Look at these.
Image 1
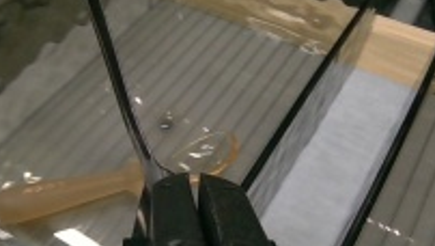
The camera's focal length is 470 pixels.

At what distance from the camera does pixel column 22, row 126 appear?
About 27.0 cm

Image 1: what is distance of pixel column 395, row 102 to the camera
About 31.0 cm

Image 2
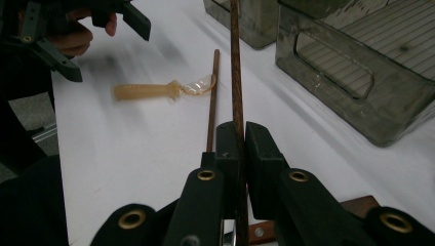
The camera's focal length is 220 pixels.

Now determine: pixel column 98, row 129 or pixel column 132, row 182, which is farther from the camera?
Pixel column 98, row 129

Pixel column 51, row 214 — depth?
About 22.9 cm

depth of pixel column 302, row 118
About 21.9 cm

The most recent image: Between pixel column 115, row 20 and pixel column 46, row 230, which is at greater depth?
Pixel column 115, row 20

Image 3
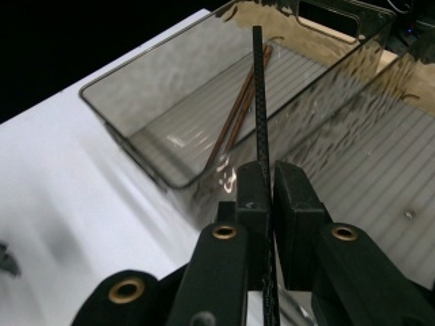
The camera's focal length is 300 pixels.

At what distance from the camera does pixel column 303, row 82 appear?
About 33.2 cm

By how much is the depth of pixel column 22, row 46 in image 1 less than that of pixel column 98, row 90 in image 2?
4.4 cm

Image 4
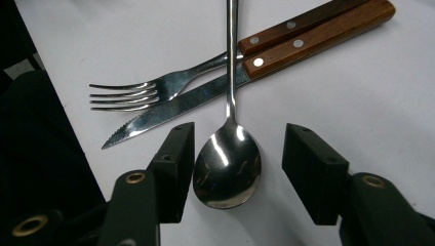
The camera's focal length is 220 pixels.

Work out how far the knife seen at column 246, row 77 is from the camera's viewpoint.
About 14.2 cm

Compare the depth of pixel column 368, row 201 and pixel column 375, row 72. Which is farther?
Pixel column 375, row 72

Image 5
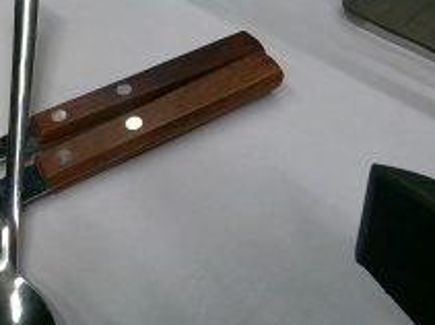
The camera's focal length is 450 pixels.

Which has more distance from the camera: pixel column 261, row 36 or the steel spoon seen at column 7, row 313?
Pixel column 261, row 36

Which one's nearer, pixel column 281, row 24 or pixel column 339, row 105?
Pixel column 339, row 105

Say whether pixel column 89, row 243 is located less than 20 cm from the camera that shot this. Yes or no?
Yes

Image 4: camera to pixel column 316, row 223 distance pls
About 7.1 cm

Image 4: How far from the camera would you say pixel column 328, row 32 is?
About 13.7 cm

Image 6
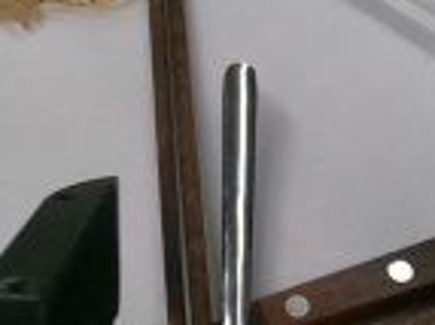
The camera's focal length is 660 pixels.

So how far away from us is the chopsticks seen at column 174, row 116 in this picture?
About 21.5 cm

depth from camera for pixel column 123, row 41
About 25.1 cm

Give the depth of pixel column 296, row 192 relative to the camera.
About 19.2 cm

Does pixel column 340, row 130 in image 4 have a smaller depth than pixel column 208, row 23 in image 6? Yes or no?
Yes

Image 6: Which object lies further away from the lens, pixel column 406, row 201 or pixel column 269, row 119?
Pixel column 269, row 119

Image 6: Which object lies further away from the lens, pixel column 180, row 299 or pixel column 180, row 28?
Pixel column 180, row 28

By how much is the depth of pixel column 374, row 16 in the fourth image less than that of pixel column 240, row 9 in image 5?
8.0 cm

